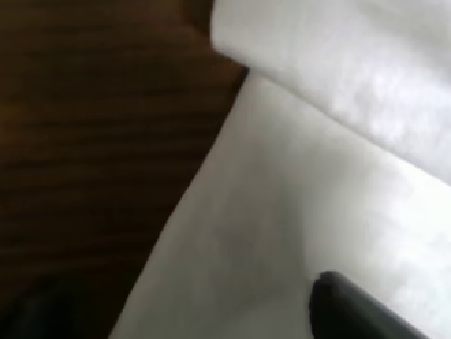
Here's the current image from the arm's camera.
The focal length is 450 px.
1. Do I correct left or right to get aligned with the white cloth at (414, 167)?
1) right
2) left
1
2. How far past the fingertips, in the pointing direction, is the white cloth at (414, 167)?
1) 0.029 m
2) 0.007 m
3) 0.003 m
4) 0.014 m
1
